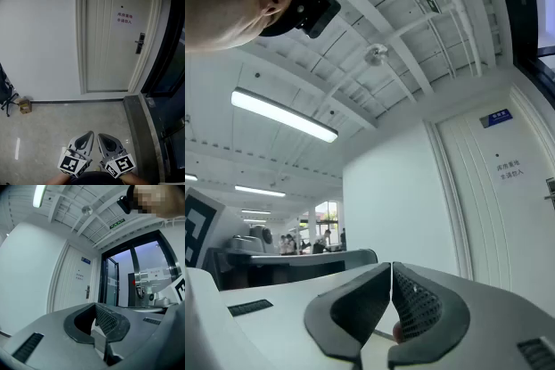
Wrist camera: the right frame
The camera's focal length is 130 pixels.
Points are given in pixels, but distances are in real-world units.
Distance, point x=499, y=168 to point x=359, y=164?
159.5 cm
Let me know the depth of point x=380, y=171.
157.9 cm
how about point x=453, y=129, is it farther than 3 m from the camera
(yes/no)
No
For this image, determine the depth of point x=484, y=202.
79.3 cm
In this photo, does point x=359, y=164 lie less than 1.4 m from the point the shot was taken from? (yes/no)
No
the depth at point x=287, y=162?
262.3 cm
